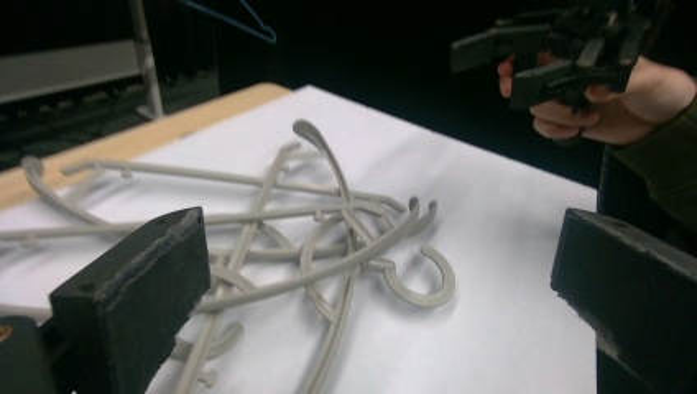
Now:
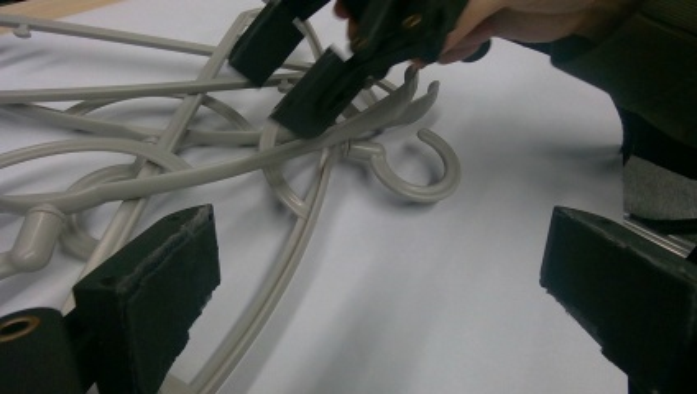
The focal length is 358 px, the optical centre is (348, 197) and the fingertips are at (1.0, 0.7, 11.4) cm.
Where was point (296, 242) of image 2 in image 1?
[330, 344]
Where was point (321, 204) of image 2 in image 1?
[348, 312]
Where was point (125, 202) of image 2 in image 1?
[208, 315]
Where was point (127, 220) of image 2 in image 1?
[211, 330]
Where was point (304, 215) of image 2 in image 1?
[336, 322]
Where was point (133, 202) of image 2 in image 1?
[214, 315]
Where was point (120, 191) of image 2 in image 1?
[203, 305]
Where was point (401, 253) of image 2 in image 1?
[410, 353]
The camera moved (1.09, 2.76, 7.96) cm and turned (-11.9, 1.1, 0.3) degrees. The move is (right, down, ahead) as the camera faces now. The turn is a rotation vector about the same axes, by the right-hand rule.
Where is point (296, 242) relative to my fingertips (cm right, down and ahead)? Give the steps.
Same point in image 1: (330, 344)
Lens distortion: small
Without the rotation = (330, 344) rotated by (11.9, -1.1, -0.3) degrees = (325, 263)
Disparity in x = 325 − 296 = 29 px
Pixels from centre = 325 − 348 = -23 px
Depth = (focal length × move right − pixels from centre × move ahead) ÷ disparity = (358 × 1.09 − (-23) × 7.96) ÷ 29 = (390.22 − (-183.08)) ÷ 29 = 573.3 ÷ 29 = 19.8 cm
Right of the camera = (x − centre x) × depth ÷ focal length = (296 − 348) × 19.8 ÷ 358 = -2.9 cm
Down from the camera = (y − centre y) × depth ÷ focal length = (242 − 197) × 19.8 ÷ 358 = 2.5 cm
From the fingertips = (right, down, depth) − fingertips = (-2.9, 2.5, 19.8) − (1.0, 0.7, 11.4) = (-3.9, 1.8, 8.4) cm
Is that point where the fingertips would close? no
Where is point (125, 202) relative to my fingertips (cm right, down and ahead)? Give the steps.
Same point in image 1: (208, 315)
Lens distortion: small
Without the rotation = (208, 315) rotated by (11.9, -1.1, -0.3) degrees = (207, 238)
Disparity in x = 207 − 125 = 82 px
Pixels from centre = 207 − 348 = -141 px
Depth = (focal length × move right − pixels from centre × move ahead) ÷ disparity = (358 × 1.09 − (-141) × 7.96) ÷ 82 = (390.22 − (-1122.36)) ÷ 82 = 1512.58 ÷ 82 = 18.4 cm
Right of the camera = (x − centre x) × depth ÷ focal length = (125 − 348) × 18.4 ÷ 358 = -11.5 cm
Down from the camera = (y − centre y) × depth ÷ focal length = (202 − 197) × 18.4 ÷ 358 = 0.3 cm
From the fingertips = (right, down, depth) − fingertips = (-11.5, 0.3, 18.4) − (1.0, 0.7, 11.4) = (-12.5, -0.4, 7.0) cm
Is that point where the fingertips would close? no
